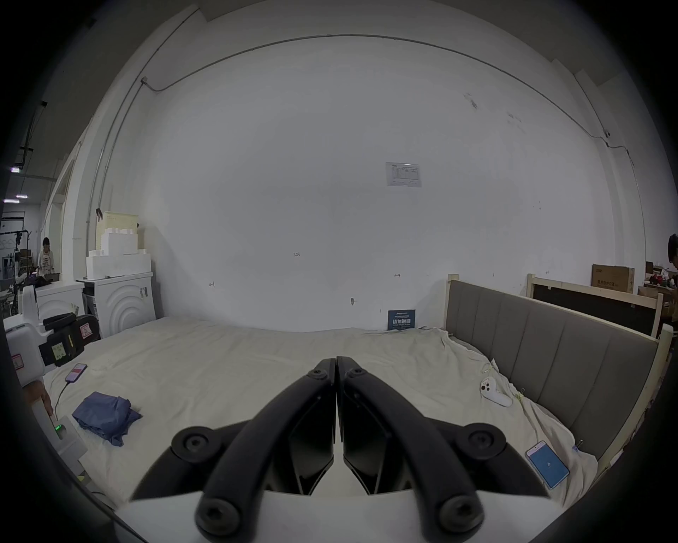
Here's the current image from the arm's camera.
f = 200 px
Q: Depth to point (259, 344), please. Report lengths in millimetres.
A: 926 mm.
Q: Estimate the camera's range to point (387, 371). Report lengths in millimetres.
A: 687 mm.
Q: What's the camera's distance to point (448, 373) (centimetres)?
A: 60.9 cm.
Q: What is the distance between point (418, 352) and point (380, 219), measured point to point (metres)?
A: 0.770 m.
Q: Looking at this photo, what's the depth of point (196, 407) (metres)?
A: 0.409 m.
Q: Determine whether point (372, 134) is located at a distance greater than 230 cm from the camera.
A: No.
